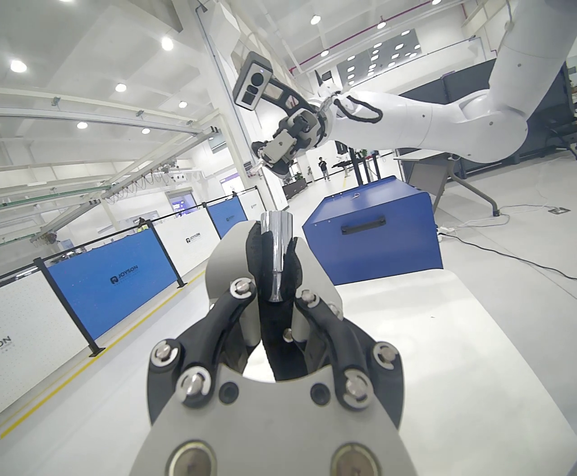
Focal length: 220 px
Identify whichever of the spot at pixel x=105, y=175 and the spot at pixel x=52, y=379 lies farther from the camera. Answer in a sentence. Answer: Comparing the spot at pixel x=52, y=379 and the spot at pixel x=105, y=175, the more distant object is the spot at pixel x=105, y=175.
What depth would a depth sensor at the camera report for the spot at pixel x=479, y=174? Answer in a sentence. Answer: From where the picture was taken, the spot at pixel x=479, y=174 is about 3.26 m away.
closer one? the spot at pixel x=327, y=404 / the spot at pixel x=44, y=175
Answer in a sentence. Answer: Measured from the camera, the closer of the spot at pixel x=327, y=404 and the spot at pixel x=44, y=175 is the spot at pixel x=327, y=404.
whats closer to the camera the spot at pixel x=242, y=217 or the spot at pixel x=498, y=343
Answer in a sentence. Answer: Looking at the spot at pixel x=242, y=217 and the spot at pixel x=498, y=343, the camera sits closer to the spot at pixel x=498, y=343.
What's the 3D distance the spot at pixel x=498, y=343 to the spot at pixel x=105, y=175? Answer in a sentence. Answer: A straight line from the spot at pixel x=498, y=343 to the spot at pixel x=105, y=175 would be 7.56 m long.
